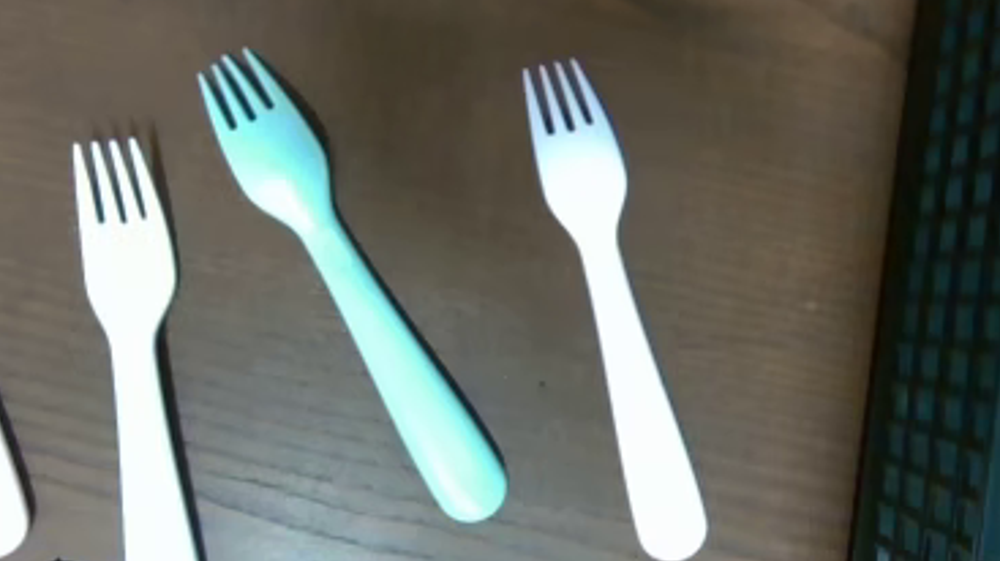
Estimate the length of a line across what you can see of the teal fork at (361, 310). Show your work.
True span ≈ 15.9 cm
Opposite edges: (221, 61), (480, 519)
Span in pixels = √((480 − 221)² + (519 − 61)²) = 526 px
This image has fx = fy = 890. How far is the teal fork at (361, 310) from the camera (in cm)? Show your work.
Depth = focal length × true span ÷ span in pixels = 890 × 15.9 ÷ 526 = 26.9 cm
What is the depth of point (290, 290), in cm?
26.9
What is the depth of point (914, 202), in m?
0.269
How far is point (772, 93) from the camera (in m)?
0.282
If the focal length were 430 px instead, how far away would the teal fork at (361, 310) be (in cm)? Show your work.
Depth = focal length × true span ÷ span in pixels = 430 × 15.9 ÷ 526 = 13.0 cm
